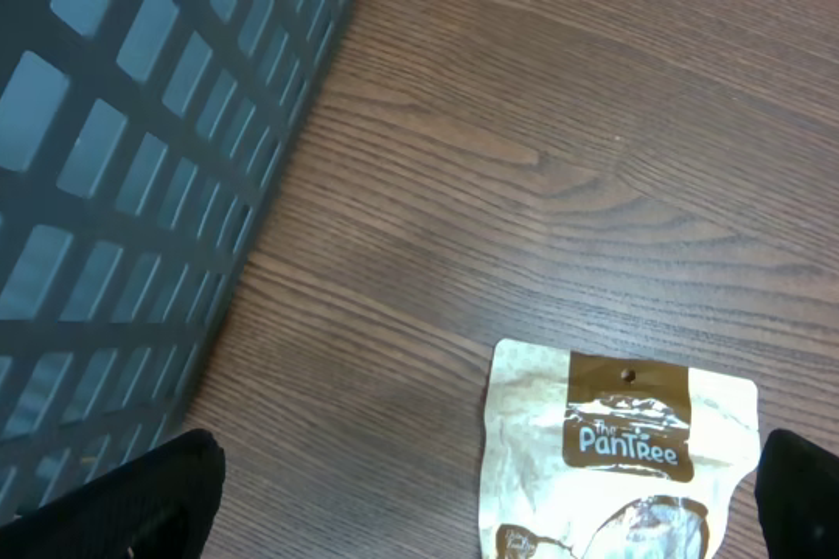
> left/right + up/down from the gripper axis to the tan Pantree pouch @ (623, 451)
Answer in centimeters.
Right by 7.9cm, down by 13.2cm
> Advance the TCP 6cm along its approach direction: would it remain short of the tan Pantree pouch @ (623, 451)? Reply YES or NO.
YES
